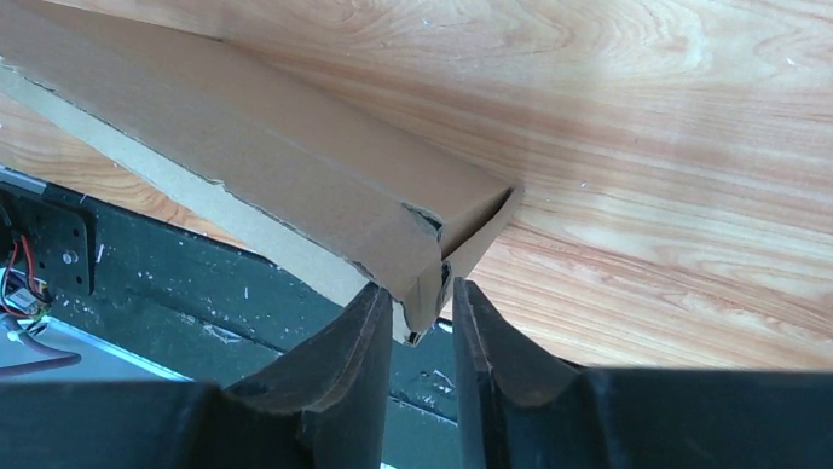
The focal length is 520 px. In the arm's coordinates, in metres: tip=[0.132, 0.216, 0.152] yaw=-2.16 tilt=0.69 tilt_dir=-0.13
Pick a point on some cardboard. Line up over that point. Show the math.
Cardboard: pixel (360, 207)
Spot straight below the gripper: (400, 294)
Offset right in the image ≈ -0.017 m
Offset up in the image ≈ 0.022 m
Image right, in the arm's axes = (cos(yaw), sin(yaw)) = (cos(-2.16), sin(-2.16)) = (-0.556, -0.831)
Image up, in the arm's axes = (-sin(yaw), cos(yaw)) = (0.831, -0.556)
Move = offset right × image right + offset up × image up = -0.017 × (-0.556, -0.831) + 0.022 × (0.831, -0.556) = (0.028, 0.002) m
Target = tip + move = (0.132, 0.216) + (0.028, 0.002) = (0.160, 0.218) m
Length of the move = √(0.028² + 0.002²) = 0.028 m
Lined up before moving (within 0.02 m)? 0.028 ≥ 0.02, so no
